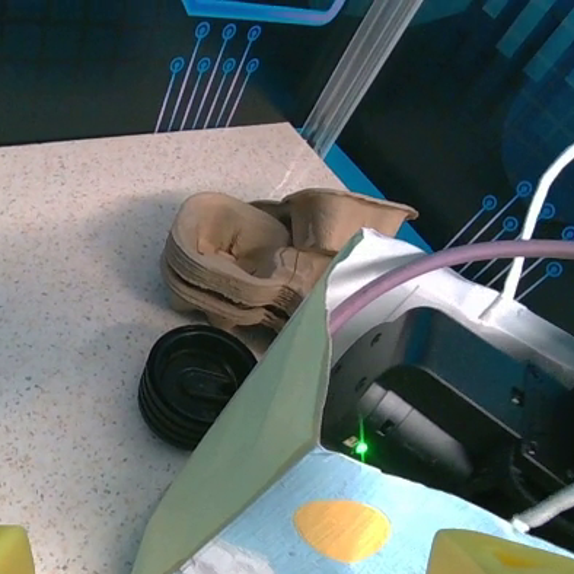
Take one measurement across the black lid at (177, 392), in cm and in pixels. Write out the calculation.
True size: about 9.3 cm
Opposite edges: (152, 427), (222, 331)
Size in pixels = sqrt((222 - 152)^2 + (427 - 331)^2) = 119 px
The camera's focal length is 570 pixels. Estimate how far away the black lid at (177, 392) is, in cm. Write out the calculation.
Depth = focal length * true size / size in pixels = 570 * 9.3 / 119 = 44.5 cm
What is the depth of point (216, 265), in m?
0.45
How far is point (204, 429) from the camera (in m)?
0.41
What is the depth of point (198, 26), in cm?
58.1
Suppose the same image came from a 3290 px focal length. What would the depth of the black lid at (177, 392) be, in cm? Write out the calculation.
Depth = focal length * true size / size in pixels = 3290 * 9.3 / 119 = 257.1 cm
